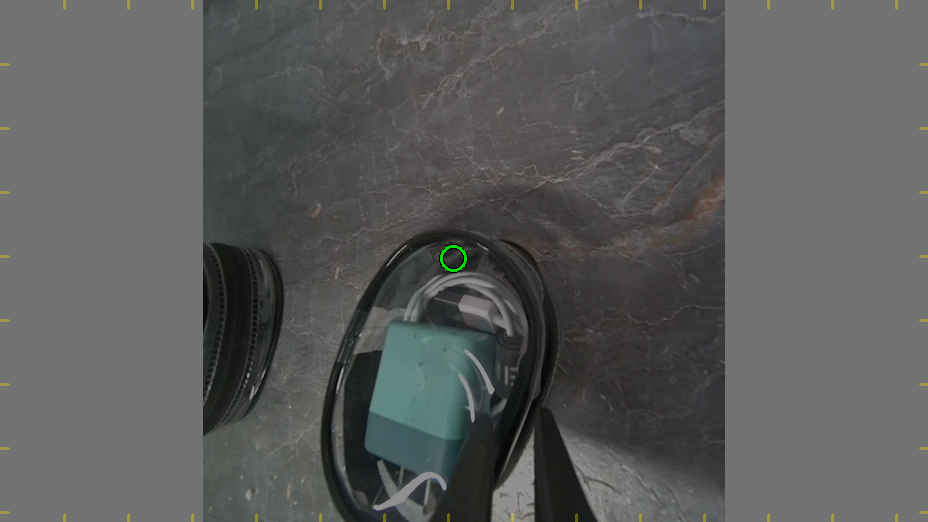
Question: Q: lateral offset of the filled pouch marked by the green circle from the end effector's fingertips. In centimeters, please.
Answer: Left 2.1 cm.

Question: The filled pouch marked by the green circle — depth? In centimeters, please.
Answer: 11.2 cm.

